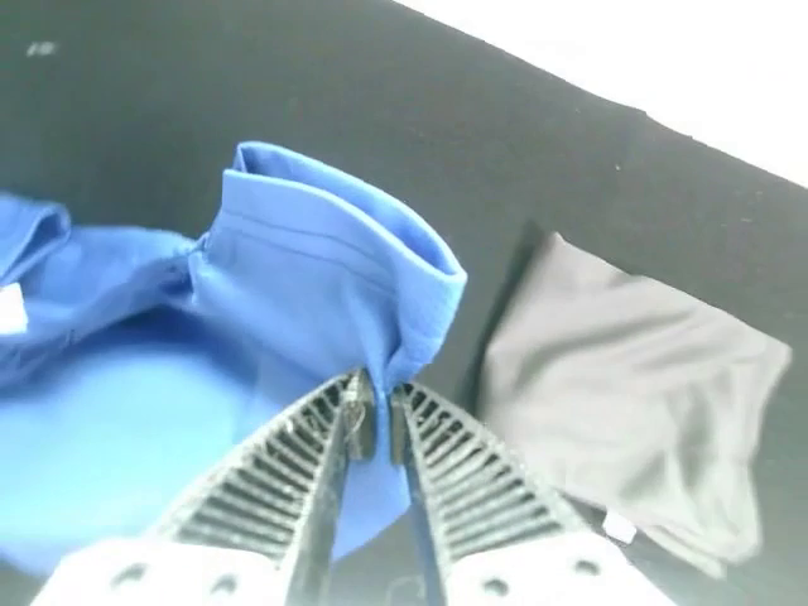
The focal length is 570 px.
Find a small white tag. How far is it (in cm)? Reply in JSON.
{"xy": [619, 527], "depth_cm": 34.5}
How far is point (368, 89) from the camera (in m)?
0.415
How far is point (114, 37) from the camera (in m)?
0.401
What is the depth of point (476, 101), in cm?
42.4
